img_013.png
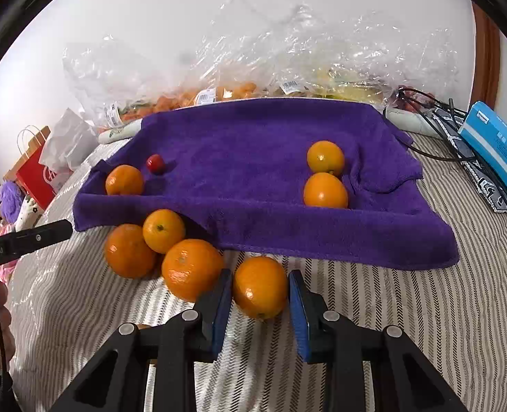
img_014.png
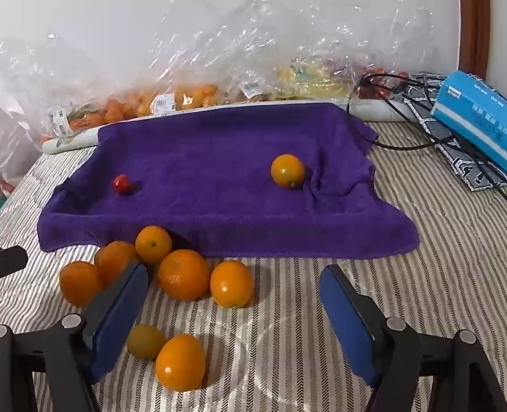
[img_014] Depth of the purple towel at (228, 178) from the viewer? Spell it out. thirty centimetres
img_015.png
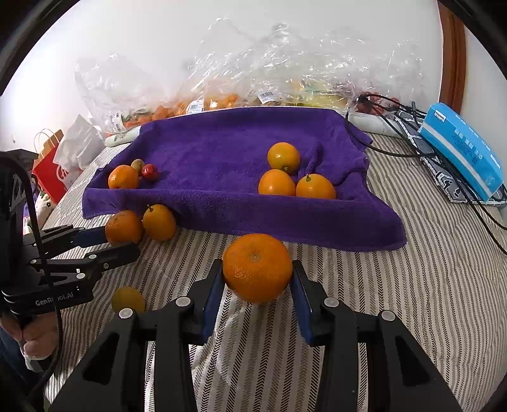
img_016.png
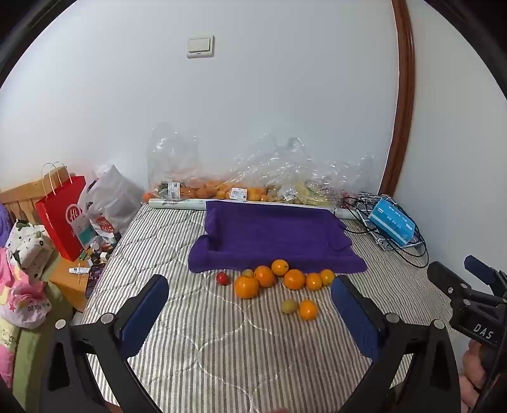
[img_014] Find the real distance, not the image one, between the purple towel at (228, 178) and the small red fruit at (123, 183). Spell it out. twelve centimetres
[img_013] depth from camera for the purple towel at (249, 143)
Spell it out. twenty-five centimetres
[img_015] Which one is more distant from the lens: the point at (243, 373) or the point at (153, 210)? the point at (153, 210)
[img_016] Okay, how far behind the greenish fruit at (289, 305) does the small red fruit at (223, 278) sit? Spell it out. five centimetres
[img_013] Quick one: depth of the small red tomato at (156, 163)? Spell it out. twenty-three centimetres
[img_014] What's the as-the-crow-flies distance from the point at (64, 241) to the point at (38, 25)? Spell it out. fifty-four centimetres
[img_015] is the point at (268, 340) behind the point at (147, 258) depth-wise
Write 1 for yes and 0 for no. 0
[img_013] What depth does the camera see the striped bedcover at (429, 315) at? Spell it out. nine centimetres
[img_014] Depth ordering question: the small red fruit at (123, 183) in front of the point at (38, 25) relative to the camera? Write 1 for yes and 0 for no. 1
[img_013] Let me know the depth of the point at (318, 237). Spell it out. thirteen centimetres
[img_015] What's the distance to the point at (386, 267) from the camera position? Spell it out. thirteen centimetres
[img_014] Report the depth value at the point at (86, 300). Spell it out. nineteen centimetres
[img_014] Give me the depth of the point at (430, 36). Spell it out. forty centimetres
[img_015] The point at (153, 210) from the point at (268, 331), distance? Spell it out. thirteen centimetres
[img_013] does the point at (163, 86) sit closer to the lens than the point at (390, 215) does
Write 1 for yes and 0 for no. 0
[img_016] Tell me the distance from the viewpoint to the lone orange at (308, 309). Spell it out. twenty-nine centimetres
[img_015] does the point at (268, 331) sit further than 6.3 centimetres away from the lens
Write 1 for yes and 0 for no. 1
